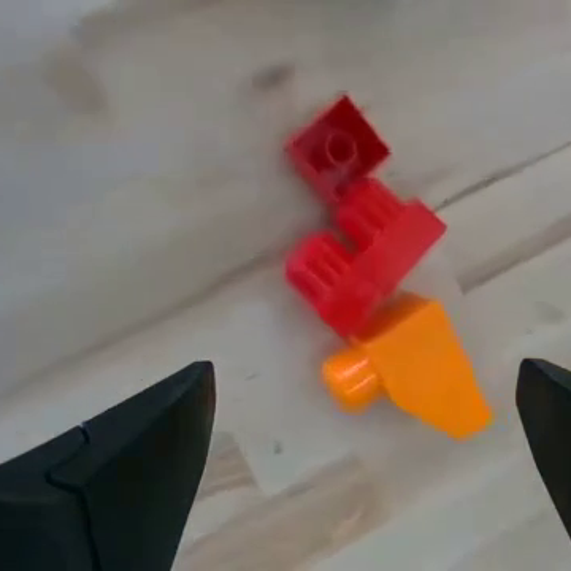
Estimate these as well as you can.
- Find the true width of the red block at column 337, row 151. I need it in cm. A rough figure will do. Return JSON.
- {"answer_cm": 3}
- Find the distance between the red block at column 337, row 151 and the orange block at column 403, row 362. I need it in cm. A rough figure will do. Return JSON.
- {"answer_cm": 9}
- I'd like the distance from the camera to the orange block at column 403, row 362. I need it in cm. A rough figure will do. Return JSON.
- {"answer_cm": 22}
